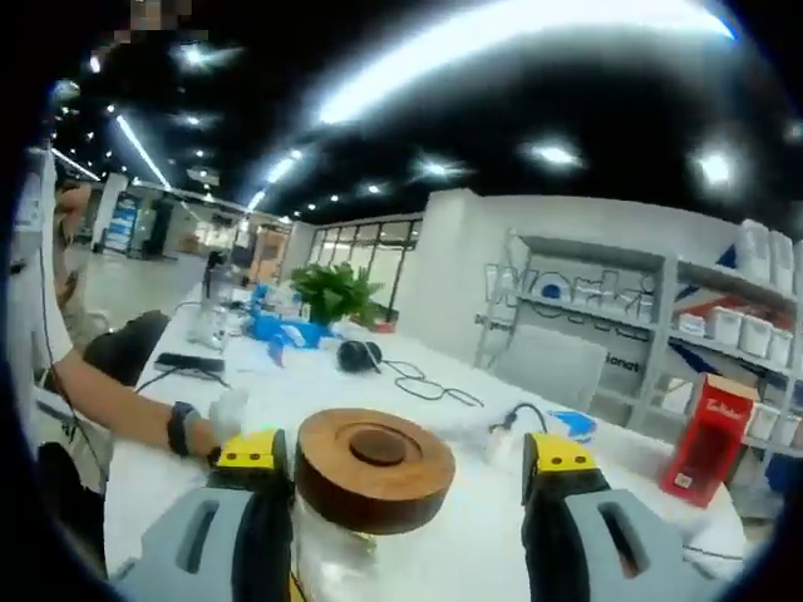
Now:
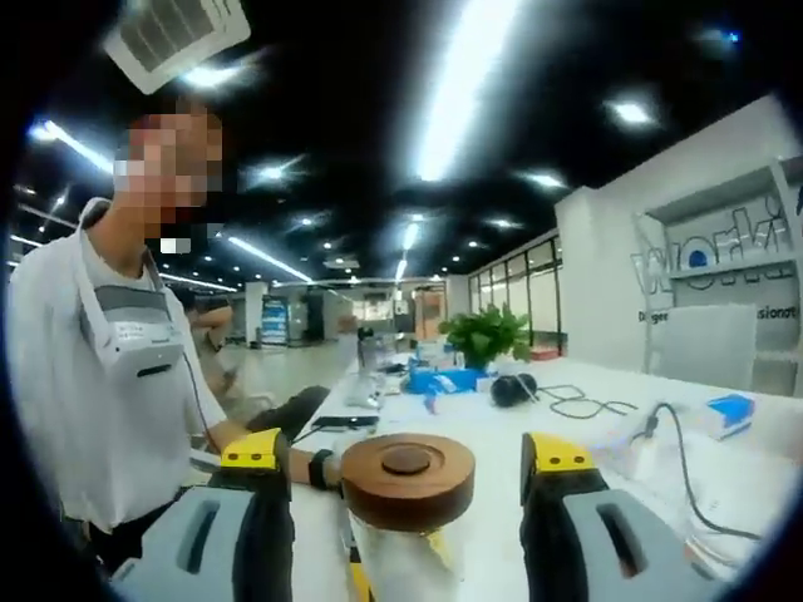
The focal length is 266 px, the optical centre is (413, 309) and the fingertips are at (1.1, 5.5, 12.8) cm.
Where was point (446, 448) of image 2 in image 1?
[415, 434]
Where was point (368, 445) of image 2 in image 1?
[326, 422]
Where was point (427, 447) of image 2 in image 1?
[395, 431]
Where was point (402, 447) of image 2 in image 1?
[367, 428]
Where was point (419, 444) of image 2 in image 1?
[385, 426]
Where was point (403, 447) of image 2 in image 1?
[368, 428]
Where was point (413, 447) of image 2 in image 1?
[380, 429]
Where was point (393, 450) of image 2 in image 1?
[359, 432]
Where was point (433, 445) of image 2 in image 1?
[401, 430]
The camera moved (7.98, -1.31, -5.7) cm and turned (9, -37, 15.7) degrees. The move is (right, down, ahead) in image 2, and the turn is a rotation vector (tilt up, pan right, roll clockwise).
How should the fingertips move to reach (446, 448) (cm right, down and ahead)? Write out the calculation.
In image 1: (415, 434)
Lens distortion: small
Corrected for the turn = (415, 434) rotated by (-9, 37, -15.7) degrees = (693, 507)
Disparity in x = 693 - 446 = 247 px
Pixels from centre = 693 - 413 = 280 px
Depth = (focal length * move right - pixels from centre * move ahead) / disparity = (266 * 7.98 - 280 * (-5.7)) / 247 = (2122.68 - (-1596)) / 247 = 3718.68 / 247 = 15.1 cm
Right of the camera ≈ 2.0 cm
Down from the camera ≈ 8.8 cm
Offset = (right, down, depth) - fingertips = (2.0, 8.8, 15.1) - (1.1, 5.5, 12.8) = (0.9, 3.3, 2.3) cm
Would closing now pinch that exact spot? no
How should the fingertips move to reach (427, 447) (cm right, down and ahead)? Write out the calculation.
In image 1: (395, 431)
Lens distortion: small
Corrected for the turn = (395, 431) rotated by (-9, 37, -15.7) degrees = (654, 499)
Disparity in x = 654 - 427 = 227 px
Pixels from centre = 654 - 413 = 241 px
Depth = (focal length * move right - pixels from centre * move ahead) / disparity = (266 * 7.98 - 241 * (-5.7)) / 227 = (2122.68 - (-1373.7)) / 227 = 3496.38 / 227 = 15.4 cm
Right of the camera ≈ 0.9 cm
Down from the camera ≈ 8.8 cm
Offset = (right, down, depth) - fingertips = (0.9, 8.8, 15.4) - (1.1, 5.5, 12.8) = (-0.2, 3.3, 2.6) cm
Would closing now pinch that exact spot? no
